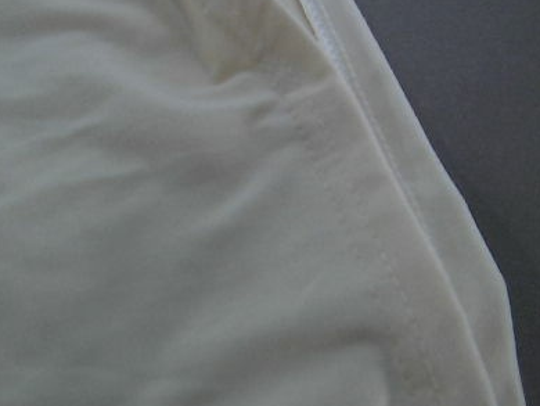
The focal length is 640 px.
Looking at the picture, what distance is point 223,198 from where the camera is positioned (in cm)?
18.3

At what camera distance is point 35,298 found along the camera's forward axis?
17.5 cm

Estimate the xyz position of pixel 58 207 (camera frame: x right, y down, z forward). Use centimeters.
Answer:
(-6.2, 0.1, 18.6)

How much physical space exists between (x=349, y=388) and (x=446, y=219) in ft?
0.169

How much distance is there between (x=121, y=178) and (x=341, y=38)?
81mm

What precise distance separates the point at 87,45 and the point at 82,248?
72 millimetres

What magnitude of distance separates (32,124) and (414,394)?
0.448ft

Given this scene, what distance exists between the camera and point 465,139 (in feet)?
0.620

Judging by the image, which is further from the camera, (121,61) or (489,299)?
(121,61)

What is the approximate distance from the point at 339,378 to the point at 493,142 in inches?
3.21

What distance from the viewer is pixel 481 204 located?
0.181 m

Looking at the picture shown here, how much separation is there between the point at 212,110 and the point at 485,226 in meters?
0.085

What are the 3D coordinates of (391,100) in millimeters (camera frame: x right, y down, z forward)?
(36, -30, 191)

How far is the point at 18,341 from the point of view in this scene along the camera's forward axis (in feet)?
0.561

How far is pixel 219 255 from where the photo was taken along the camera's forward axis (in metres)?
0.177

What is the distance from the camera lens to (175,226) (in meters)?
0.181

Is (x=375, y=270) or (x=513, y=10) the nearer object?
(x=375, y=270)

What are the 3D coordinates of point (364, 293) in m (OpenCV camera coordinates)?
(0.025, 0.023, 0.170)

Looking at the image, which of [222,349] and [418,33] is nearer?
[222,349]

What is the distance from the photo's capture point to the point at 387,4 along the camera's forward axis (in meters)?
0.209

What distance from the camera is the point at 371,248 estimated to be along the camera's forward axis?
17.4cm
